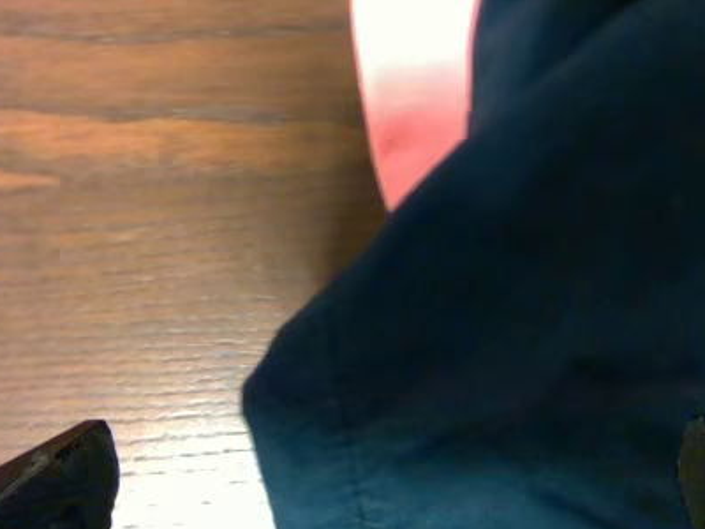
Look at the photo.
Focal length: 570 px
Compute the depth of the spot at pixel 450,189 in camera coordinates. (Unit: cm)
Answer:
14.3 cm
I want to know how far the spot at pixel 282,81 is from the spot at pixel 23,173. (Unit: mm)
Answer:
89 mm
